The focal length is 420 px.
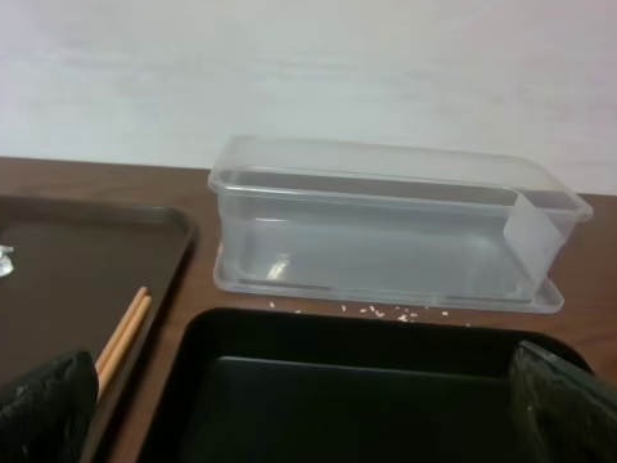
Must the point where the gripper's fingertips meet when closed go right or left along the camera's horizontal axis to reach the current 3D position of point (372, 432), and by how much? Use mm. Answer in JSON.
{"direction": "right", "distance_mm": 44}

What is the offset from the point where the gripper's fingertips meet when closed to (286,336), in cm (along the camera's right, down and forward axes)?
(-1.3, 4.2, 21.0)

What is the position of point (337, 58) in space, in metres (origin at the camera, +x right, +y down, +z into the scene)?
(0.037, -0.224, 0.539)

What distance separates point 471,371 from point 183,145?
0.475m

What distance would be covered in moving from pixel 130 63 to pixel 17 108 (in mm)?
185

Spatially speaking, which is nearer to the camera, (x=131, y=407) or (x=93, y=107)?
(x=131, y=407)

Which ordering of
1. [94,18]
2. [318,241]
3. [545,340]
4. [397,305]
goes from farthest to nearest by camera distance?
[94,18], [318,241], [397,305], [545,340]

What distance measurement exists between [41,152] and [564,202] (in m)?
0.670

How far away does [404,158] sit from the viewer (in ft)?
1.614

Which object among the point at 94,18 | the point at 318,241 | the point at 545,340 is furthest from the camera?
the point at 94,18

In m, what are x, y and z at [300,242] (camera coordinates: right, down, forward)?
(-0.010, 0.012, 0.449)

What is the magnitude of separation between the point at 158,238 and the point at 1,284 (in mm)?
146

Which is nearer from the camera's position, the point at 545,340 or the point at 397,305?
the point at 545,340

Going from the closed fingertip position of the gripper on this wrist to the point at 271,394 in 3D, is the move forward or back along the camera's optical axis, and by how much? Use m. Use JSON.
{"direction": "forward", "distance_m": 0.191}

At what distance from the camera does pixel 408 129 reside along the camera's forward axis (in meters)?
0.590

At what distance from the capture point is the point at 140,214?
47.1cm

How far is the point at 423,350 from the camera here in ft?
1.010

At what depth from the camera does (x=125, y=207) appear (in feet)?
1.555

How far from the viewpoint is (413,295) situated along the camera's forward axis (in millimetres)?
390

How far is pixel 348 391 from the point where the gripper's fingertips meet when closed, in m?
0.216

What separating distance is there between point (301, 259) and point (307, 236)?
1.72 inches

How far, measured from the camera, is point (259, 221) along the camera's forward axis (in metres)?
0.362

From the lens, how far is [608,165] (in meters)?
0.621

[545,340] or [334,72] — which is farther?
[334,72]

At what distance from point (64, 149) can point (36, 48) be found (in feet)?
0.460

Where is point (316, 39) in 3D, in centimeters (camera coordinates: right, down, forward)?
(1.0, -24.4, 52.7)

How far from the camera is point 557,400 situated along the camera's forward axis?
75 mm
